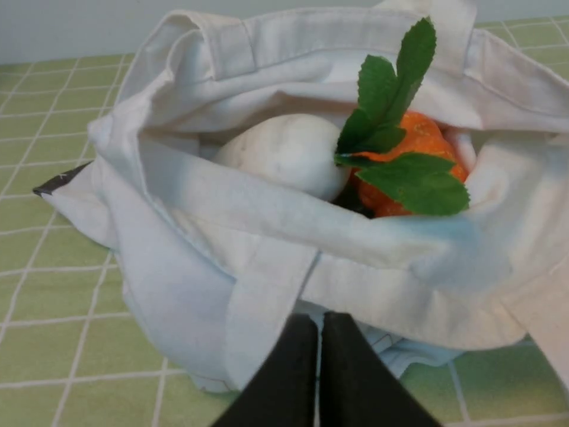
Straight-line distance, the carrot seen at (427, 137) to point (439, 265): 8 cm.
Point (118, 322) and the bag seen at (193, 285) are 11 cm apart.
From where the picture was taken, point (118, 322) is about 30 cm away.
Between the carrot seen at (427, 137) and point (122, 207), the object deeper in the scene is the carrot seen at (427, 137).
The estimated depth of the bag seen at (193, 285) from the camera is 21 cm.
